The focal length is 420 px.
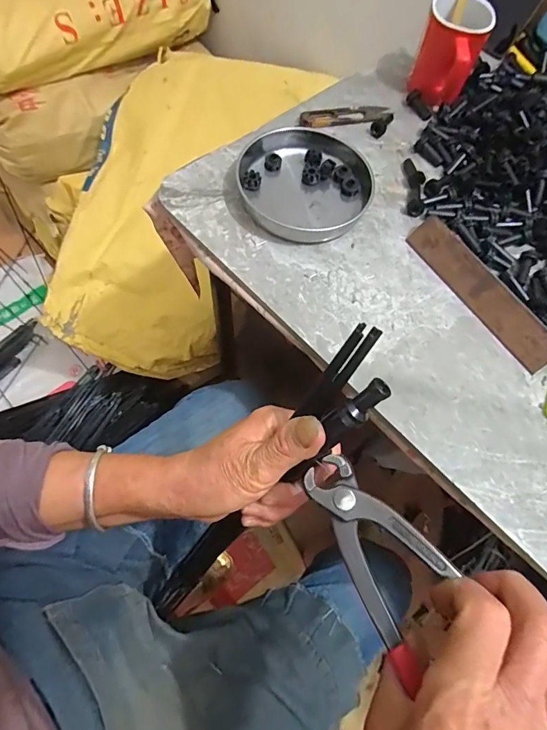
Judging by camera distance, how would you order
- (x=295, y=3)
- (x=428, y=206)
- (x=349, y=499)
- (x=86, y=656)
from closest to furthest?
(x=349, y=499) → (x=86, y=656) → (x=428, y=206) → (x=295, y=3)

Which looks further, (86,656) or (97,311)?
(97,311)

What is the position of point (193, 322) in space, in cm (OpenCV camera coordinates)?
(-16.4, -8.7, 87.5)

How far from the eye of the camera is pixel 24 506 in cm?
27.7

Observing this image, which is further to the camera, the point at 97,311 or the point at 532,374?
the point at 97,311

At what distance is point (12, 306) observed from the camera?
1.30m

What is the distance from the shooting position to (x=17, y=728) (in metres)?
0.23

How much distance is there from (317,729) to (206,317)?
670 millimetres

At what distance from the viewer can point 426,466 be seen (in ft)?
1.19

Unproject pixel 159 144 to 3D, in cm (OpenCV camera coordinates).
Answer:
(-25.5, -49.4, 95.5)

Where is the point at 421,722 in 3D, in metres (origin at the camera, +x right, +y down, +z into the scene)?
(0.062, 0.151, 0.174)

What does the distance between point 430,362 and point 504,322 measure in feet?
0.29

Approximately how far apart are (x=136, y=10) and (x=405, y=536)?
1184 millimetres

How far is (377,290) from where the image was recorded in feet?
1.36

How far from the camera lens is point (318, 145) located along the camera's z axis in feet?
1.57

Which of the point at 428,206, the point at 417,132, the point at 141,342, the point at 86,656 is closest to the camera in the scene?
the point at 86,656

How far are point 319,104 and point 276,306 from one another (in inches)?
12.25

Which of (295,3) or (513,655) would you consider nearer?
(513,655)

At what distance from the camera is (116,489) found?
0.902ft

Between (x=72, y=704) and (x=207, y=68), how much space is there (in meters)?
1.09

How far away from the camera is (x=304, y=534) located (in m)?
1.02

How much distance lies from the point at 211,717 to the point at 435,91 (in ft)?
2.42

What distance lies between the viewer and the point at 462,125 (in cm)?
50.3
